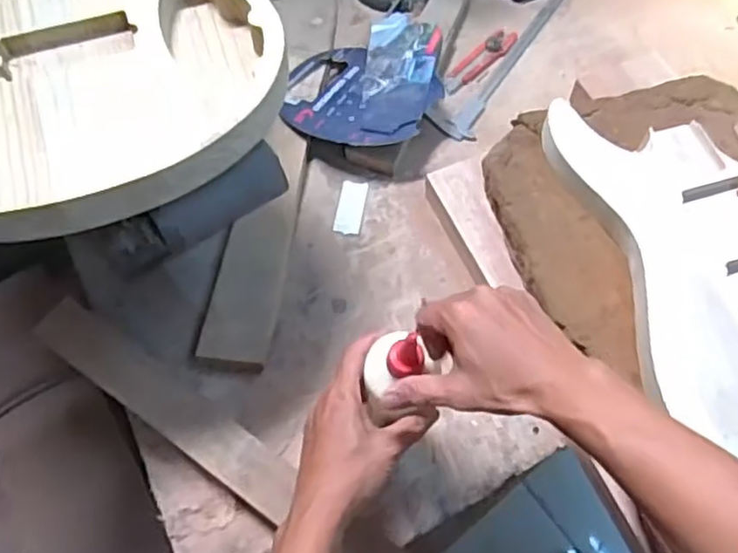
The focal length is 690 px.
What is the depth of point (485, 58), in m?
0.997
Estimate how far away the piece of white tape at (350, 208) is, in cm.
86.2
